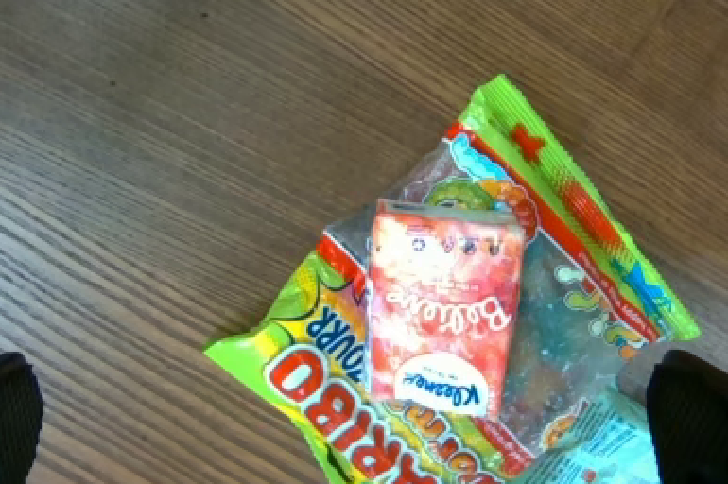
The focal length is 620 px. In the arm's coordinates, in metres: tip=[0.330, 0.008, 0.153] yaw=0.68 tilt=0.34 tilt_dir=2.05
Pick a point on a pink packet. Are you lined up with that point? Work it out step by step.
Pink packet: pixel (445, 250)
Spot straight below the gripper: (317, 198)
Offset right in the picture ≈ 0.044 m
Offset up in the picture ≈ -0.008 m
Picture right, in the arm's axes = (cos(yaw), sin(yaw)) = (cos(0.68), sin(0.68)) = (0.778, 0.629)
Picture up, in the arm's axes = (-sin(yaw), cos(yaw)) = (-0.629, 0.778)
Move = offset right * picture right + offset up * picture up = 0.044 * (0.778, 0.629) + (-0.008) * (-0.629, 0.778) = (0.039, 0.021) m
New position = tip + move = (0.330, 0.008) + (0.039, 0.021) = (0.369, 0.029) m
Distance to move = sqrt(0.039^2 + 0.021^2) = 0.044 m
Lined up (within 0.02 m)? 0.044 >= 0.02, so no
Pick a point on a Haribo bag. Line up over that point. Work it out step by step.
Haribo bag: pixel (411, 454)
Spot straight below the gripper: (317, 198)
Offset right in the picture ≈ 0.040 m
Offset up in the picture ≈ -0.103 m
Picture right, in the arm's axes = (cos(yaw), sin(yaw)) = (cos(0.68), sin(0.68)) = (0.778, 0.629)
Picture up, in the arm's axes = (-sin(yaw), cos(yaw)) = (-0.629, 0.778)
Move = offset right * picture right + offset up * picture up = 0.040 * (0.778, 0.629) + (-0.103) * (-0.629, 0.778) = (0.096, -0.055) m
New position = tip + move = (0.330, 0.008) + (0.096, -0.055) = (0.426, -0.047) m
Distance to move = sqrt(0.096^2 + (-0.055)^2) = 0.111 m
Lined up to begin with (within 0.02 m)? 0.111 >= 0.02, so no
